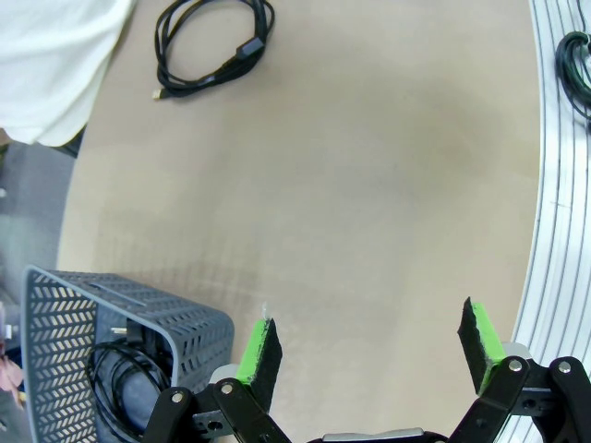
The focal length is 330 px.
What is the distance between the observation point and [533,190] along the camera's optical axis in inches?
11.30

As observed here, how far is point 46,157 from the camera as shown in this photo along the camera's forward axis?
1.684 m

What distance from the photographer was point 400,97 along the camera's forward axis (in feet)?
1.070

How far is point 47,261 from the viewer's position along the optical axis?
5.283 ft

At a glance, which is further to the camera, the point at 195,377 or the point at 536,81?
the point at 536,81

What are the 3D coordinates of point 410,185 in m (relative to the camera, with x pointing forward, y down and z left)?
(0.318, -0.041, -0.113)

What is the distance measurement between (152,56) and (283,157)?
0.865 ft

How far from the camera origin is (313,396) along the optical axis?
322 mm

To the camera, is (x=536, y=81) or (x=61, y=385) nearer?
(x=536, y=81)

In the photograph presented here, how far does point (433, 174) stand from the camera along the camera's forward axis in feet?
1.028

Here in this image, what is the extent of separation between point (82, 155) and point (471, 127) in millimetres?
516

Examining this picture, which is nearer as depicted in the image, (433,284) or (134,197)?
(433,284)

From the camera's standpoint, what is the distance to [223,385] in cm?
9.1

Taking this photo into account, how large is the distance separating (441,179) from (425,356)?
0.583 feet

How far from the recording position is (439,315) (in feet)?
0.988

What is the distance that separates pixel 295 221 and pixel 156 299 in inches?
6.57

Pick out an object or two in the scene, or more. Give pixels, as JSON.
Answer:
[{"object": "cable", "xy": [212, 41]}]

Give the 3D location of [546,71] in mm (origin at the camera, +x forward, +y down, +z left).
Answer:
(287, -185, -297)
